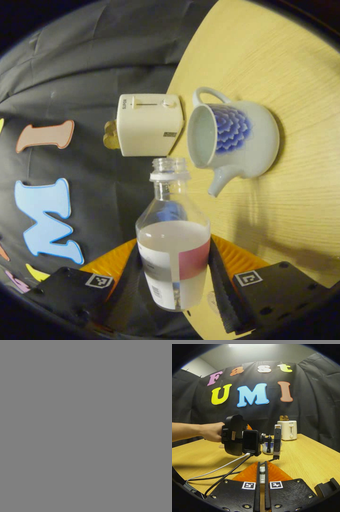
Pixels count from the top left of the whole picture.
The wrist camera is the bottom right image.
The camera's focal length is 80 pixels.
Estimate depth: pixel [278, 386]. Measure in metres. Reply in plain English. From where the picture was taken, pixel [278, 386] is about 0.703 m away.
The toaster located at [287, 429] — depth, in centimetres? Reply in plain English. The distance between the lens and the toaster located at [287, 429] is 51.3 cm.
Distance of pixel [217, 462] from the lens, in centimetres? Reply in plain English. The depth of pixel [217, 462] is 27.5 cm.
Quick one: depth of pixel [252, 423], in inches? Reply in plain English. Measured from the camera, pixel [252, 423] is 30.8 in away.
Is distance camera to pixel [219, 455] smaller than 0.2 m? no
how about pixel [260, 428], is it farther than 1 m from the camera no
